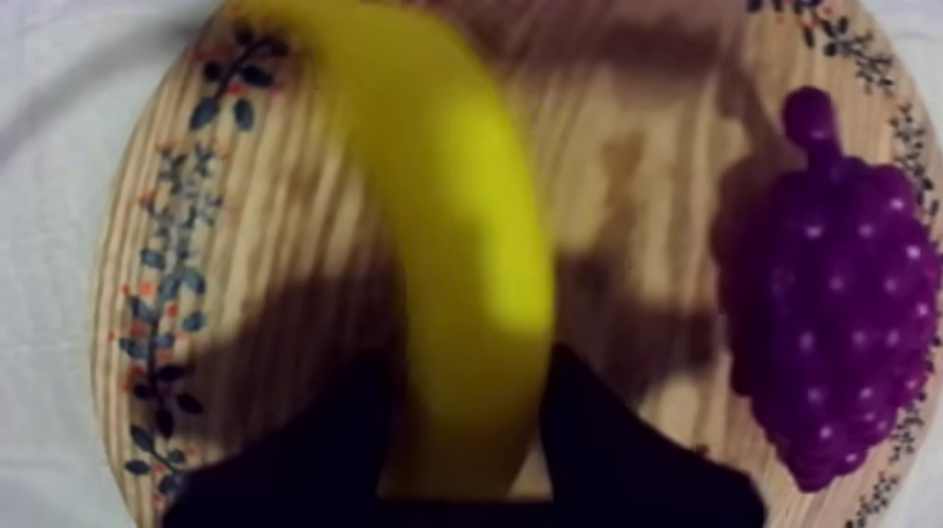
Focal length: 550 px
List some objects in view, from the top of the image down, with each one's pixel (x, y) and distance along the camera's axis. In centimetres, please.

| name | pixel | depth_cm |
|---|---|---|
| round wooden board | [244, 259] | 12.1 |
| purple grape bunch | [830, 287] | 11.0 |

